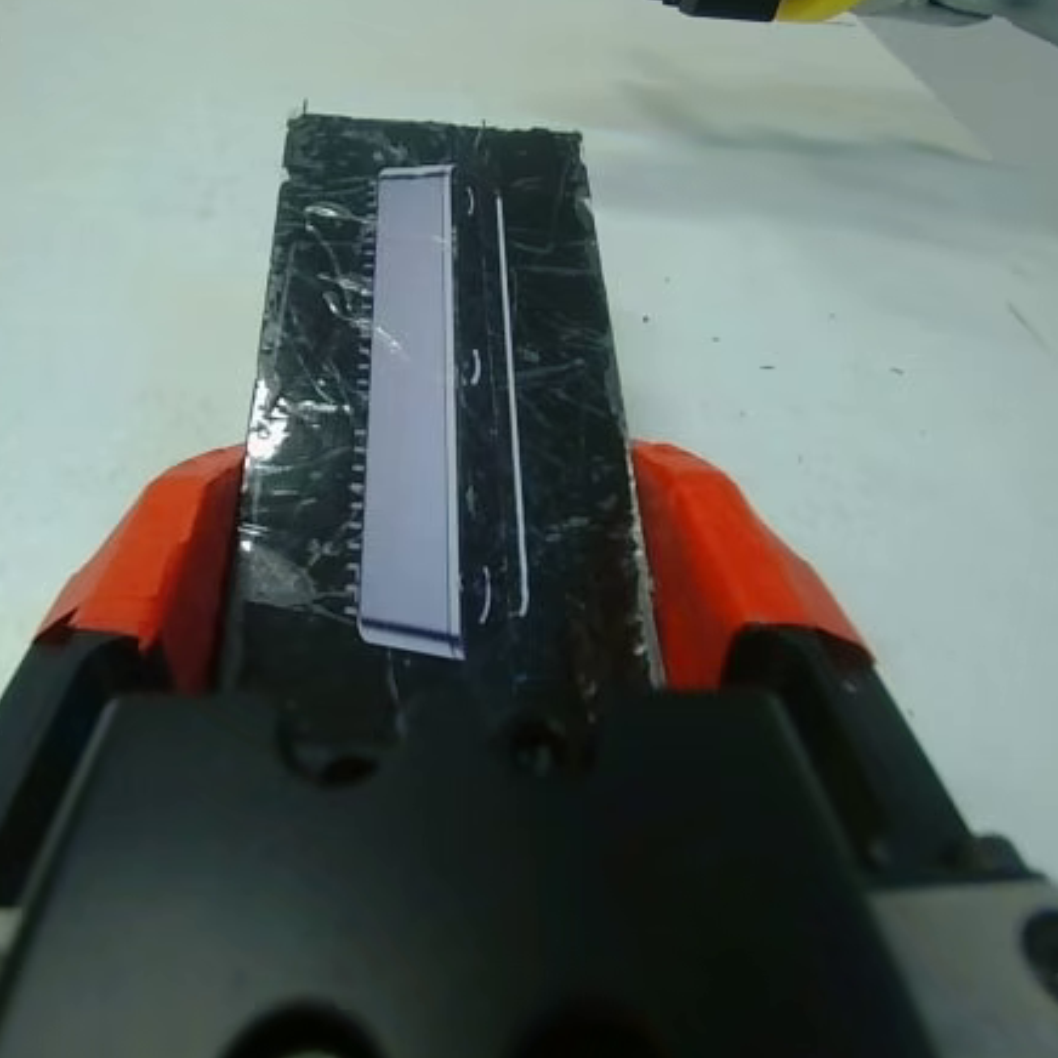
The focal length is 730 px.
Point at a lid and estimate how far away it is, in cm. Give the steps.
Location: (440, 382)
Edge pixels: (250, 426), (628, 452)
Size in the image = √((628 - 250)² + (452 - 426)²) = 379 px
Actual size ≈ 5.9 cm
Depth = focal length · actual size / size in the image = 730 · 5.9 / 379 = 11.4 cm
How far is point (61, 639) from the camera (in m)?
0.079
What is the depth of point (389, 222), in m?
0.136
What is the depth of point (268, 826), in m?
0.051
